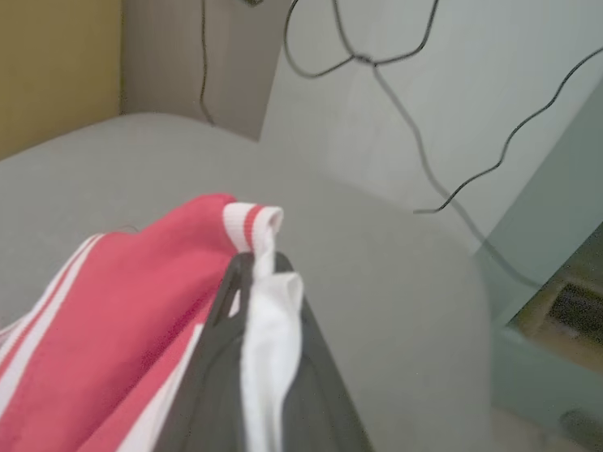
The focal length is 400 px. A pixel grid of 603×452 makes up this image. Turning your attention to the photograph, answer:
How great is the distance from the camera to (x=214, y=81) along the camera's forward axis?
2.017ft

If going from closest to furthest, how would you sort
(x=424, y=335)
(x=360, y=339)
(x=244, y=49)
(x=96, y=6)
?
1. (x=360, y=339)
2. (x=424, y=335)
3. (x=96, y=6)
4. (x=244, y=49)

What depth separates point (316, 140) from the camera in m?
0.825

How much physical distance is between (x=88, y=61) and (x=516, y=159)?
0.745 meters

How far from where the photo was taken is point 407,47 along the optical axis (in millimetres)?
695

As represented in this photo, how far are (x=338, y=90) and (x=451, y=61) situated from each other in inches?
7.88

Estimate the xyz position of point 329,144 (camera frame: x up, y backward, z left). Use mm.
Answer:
(167, -821, -54)

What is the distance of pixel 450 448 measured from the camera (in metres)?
0.312

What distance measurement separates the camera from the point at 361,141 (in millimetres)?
799

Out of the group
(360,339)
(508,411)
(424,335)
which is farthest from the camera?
(508,411)

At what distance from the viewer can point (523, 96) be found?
0.707 metres

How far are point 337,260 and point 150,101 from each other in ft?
1.285

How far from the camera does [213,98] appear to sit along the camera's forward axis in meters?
0.630

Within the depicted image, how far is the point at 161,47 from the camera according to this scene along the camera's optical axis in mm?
552

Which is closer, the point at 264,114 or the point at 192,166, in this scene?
the point at 192,166

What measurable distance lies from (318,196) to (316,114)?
1.043ft

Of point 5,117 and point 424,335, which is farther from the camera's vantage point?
point 5,117

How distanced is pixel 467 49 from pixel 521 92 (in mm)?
120

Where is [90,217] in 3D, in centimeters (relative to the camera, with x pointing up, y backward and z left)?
(0.8, -35.5, 20.0)

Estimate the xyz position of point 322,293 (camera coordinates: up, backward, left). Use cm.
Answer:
(-6.5, -38.7, -1.9)

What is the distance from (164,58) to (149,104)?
7.8 cm

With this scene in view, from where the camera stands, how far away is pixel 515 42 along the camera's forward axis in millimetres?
655

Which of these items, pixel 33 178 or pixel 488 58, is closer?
pixel 33 178
